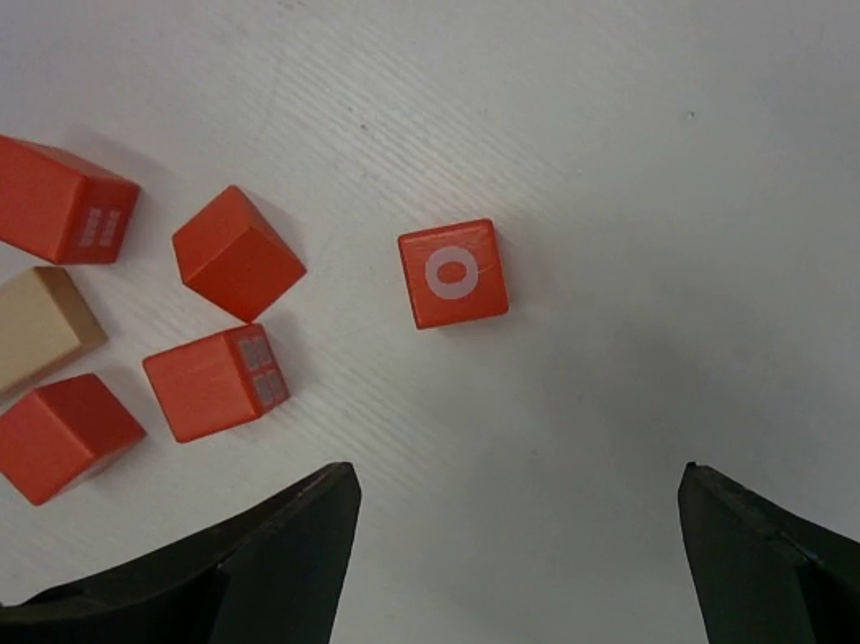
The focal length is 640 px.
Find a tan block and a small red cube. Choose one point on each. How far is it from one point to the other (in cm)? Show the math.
Tan block: pixel (49, 326), depth ≈ 21.2 cm
Small red cube: pixel (215, 382), depth ≈ 20.1 cm
Difference in the image plane ≈ 6.4 cm
Depth difference = 21.2 − 20.1 = 1.1 cm
Distance = √(difference in the image plane² + depth difference²) = √(6.4² + 1.1²) = 6.5 cm
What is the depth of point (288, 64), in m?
0.210
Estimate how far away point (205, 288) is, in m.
0.209
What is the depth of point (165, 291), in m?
0.224
